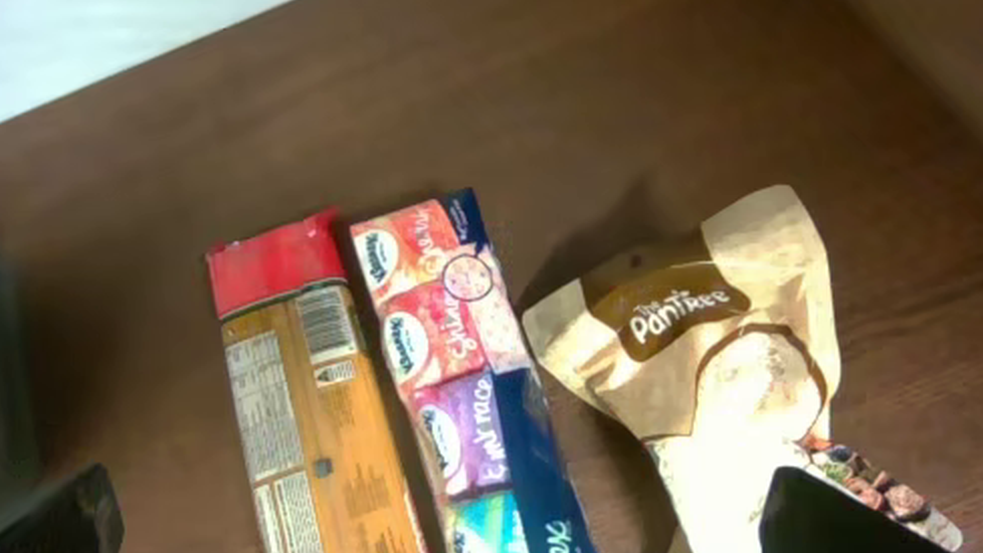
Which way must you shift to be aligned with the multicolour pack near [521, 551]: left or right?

Right

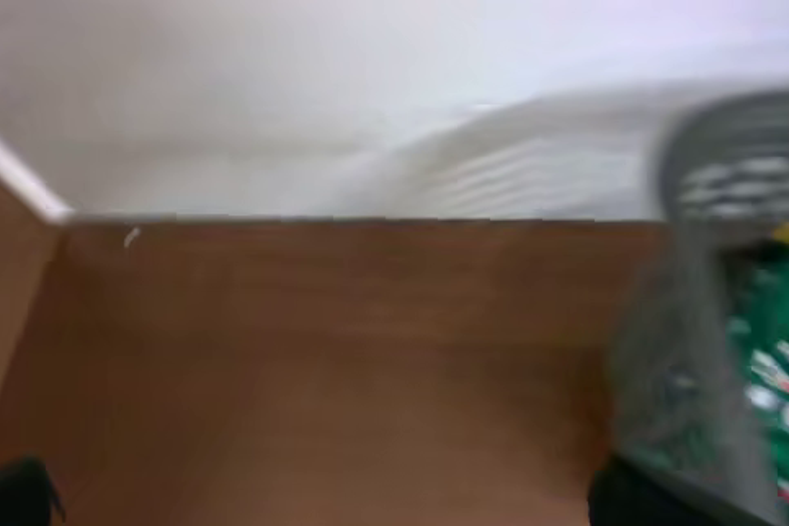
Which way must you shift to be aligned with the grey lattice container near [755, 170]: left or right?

Right

